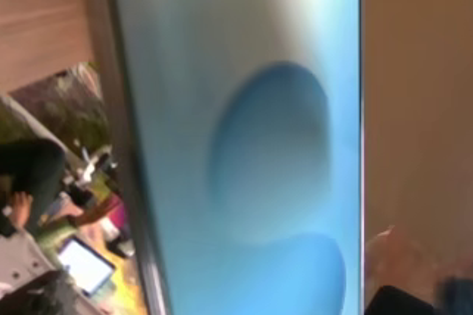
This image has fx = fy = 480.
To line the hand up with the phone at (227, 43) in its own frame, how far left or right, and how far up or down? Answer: left 0.6 centimeters / up 4.7 centimeters
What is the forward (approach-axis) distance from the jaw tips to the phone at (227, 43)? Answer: 1.8 centimeters
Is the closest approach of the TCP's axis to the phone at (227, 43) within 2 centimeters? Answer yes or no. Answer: no
